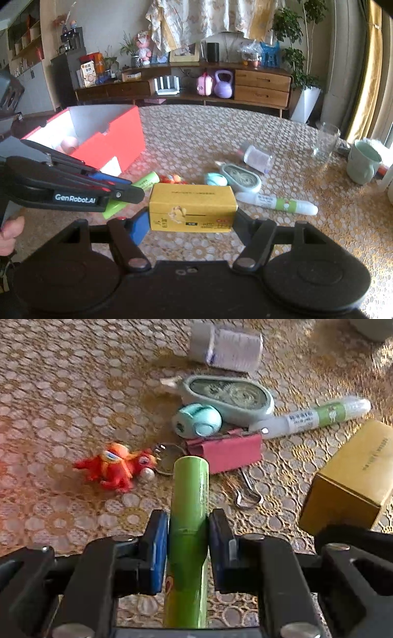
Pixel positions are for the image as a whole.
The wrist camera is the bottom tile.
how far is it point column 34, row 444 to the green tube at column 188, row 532 About 7.1 inches.
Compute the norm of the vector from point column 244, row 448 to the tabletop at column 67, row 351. About 7.8 inches.
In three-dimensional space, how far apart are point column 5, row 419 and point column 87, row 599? About 10.0 inches.
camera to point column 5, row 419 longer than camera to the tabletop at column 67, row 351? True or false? False.
